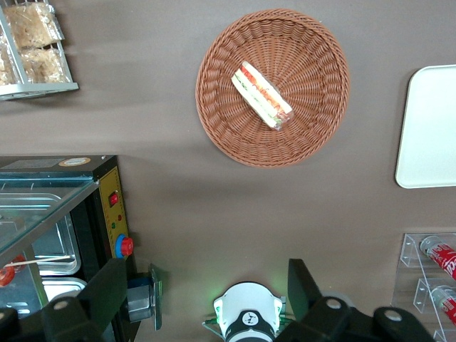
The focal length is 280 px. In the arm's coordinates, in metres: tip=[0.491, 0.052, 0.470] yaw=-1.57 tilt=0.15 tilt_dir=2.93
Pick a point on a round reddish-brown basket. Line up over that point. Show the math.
Round reddish-brown basket: at (235, 142)
Going straight down, the gripper lands at: (229, 134)
Offset right in the image ≈ 0.013 m
Offset up in the image ≈ -0.018 m
Image right, in the arm's axes = (cos(yaw), sin(yaw)) = (cos(-1.57), sin(-1.57)) = (0.001, -1.000)
Image up, in the arm's axes = (-sin(yaw), cos(yaw)) = (1.000, 0.001)
Move = offset right × image right + offset up × image up = 0.013 × (0.001, -1.000) + (-0.018) × (1.000, 0.001) = (-0.018, -0.013) m
Target = tip + move = (0.491, 0.052) + (-0.018, -0.013) = (0.473, 0.039) m
Distance to move = √((-0.018)² + (-0.013)²) = 0.022 m
Lined up already (within 0.02 m)? 0.022 ≥ 0.02, so no
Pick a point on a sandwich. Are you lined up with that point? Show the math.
Sandwich: at (263, 95)
Going straight down, the gripper lands at: (229, 134)
Offset right in the image ≈ 0.064 m
Offset up in the image ≈ 0.082 m
Image right, in the arm's axes = (cos(yaw), sin(yaw)) = (cos(-1.57), sin(-1.57)) = (0.001, -1.000)
Image up, in the arm's axes = (-sin(yaw), cos(yaw)) = (1.000, 0.001)
Move = offset right × image right + offset up × image up = 0.064 × (0.001, -1.000) + 0.082 × (1.000, 0.001) = (0.082, -0.064) m
Target = tip + move = (0.491, 0.052) + (0.082, -0.064) = (0.573, -0.012) m
Distance to move = √(0.082² + (-0.064)²) = 0.104 m
Lined up (within 0.02 m)? 0.104 ≥ 0.02, so no
